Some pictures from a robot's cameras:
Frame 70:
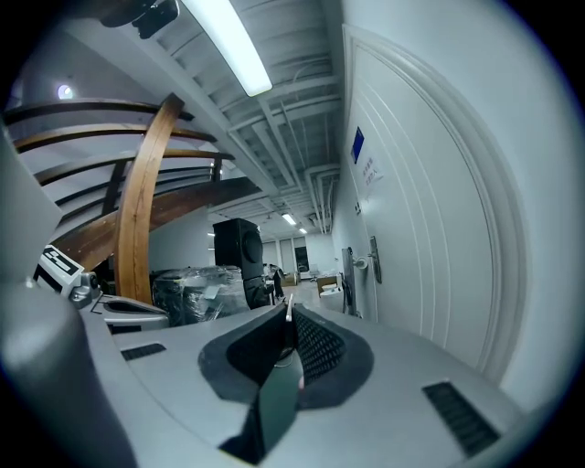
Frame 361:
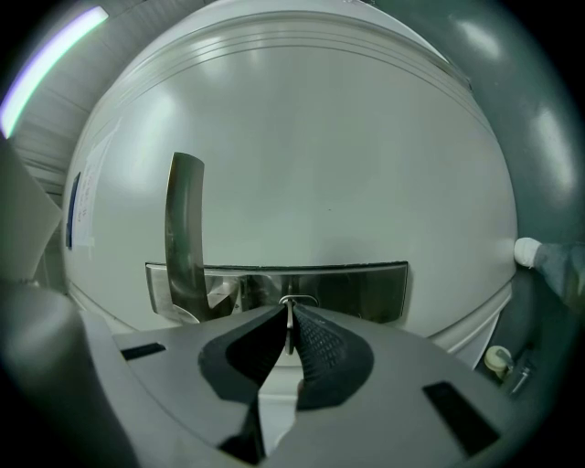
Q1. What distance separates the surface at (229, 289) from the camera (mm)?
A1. 123

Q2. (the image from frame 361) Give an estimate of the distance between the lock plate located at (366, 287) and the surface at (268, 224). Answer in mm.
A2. 118

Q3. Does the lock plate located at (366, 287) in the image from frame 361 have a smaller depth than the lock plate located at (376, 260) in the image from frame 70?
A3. yes

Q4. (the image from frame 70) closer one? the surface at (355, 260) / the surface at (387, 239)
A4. surface at (387, 239)

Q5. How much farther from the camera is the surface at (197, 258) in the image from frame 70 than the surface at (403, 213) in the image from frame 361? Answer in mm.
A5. 2113

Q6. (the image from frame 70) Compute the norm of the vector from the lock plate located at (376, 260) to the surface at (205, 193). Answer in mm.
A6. 1499

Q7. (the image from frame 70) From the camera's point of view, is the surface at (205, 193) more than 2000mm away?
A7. no

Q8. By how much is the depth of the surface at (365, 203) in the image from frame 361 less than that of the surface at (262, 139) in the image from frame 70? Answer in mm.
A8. 1123

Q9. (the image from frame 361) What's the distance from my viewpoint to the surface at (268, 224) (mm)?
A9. 135

